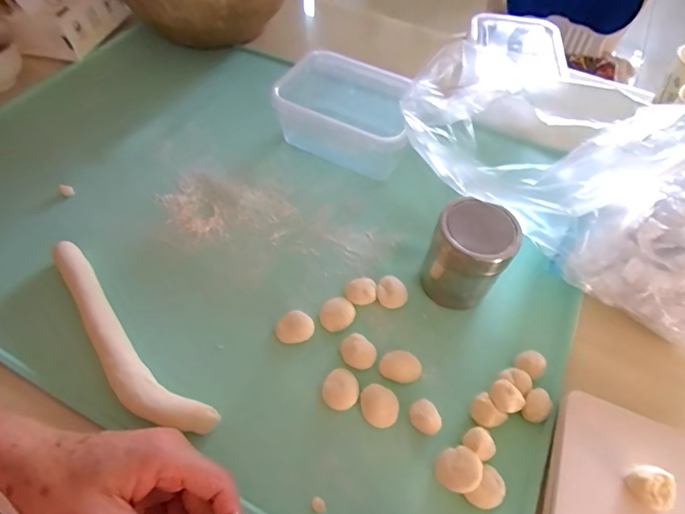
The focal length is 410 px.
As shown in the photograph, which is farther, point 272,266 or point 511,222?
point 272,266

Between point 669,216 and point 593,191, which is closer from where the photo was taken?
point 593,191

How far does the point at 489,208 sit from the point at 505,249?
0.136 feet

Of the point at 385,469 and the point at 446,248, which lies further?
the point at 446,248

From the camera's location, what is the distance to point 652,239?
371 mm

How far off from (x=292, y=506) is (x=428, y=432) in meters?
0.117

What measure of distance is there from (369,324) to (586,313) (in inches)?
8.87

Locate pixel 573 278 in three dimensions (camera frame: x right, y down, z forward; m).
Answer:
(0.212, 0.020, 0.377)

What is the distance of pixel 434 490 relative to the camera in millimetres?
310

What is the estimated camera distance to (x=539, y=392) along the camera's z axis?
1.109ft

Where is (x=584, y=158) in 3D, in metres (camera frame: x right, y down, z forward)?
(0.162, -0.066, 0.276)

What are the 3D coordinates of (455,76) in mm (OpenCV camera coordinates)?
(111, -177, 405)

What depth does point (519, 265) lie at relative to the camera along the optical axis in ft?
1.351

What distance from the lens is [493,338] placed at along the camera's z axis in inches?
14.95

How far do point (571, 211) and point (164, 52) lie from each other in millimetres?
644

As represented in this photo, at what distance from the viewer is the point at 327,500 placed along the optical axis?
1.012 feet

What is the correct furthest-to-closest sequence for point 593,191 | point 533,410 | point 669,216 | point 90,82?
point 90,82 → point 669,216 → point 533,410 → point 593,191

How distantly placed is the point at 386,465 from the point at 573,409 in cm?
15.2

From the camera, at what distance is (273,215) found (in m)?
0.446

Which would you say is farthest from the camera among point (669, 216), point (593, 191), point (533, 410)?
point (669, 216)

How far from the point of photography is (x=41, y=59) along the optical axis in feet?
2.234

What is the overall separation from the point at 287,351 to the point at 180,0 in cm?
50.7

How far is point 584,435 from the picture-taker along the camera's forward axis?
0.308m
